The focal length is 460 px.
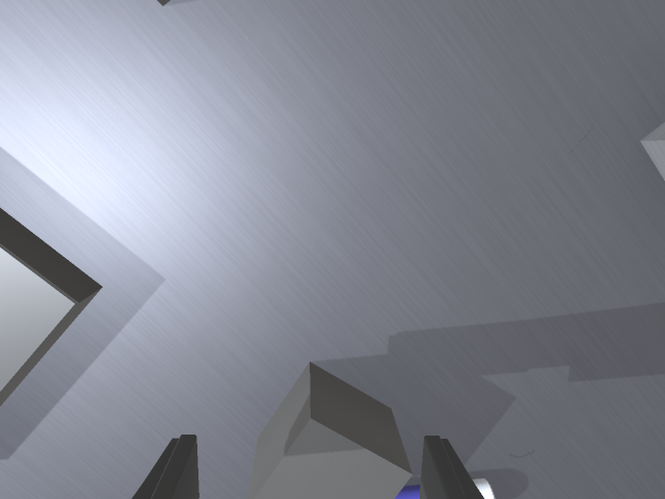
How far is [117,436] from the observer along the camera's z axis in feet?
0.676

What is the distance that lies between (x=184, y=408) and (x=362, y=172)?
128 mm

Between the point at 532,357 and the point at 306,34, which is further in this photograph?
the point at 532,357

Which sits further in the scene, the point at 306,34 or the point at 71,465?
the point at 71,465

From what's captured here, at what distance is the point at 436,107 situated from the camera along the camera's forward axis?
183 millimetres

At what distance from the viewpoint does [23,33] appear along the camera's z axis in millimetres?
170

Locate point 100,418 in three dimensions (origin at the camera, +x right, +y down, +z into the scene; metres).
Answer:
(-0.102, 0.074, 0.204)

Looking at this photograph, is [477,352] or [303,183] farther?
[477,352]

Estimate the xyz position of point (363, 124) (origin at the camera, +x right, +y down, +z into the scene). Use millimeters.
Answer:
(12, -49, 183)

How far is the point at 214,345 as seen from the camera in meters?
0.199

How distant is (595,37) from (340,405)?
0.574 feet

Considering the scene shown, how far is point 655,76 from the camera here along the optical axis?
0.608 ft

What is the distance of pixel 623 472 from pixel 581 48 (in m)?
0.196

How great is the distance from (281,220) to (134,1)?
96mm

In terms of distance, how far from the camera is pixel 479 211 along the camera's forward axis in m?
0.193

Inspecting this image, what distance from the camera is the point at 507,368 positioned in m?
0.209

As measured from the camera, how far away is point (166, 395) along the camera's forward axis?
203mm
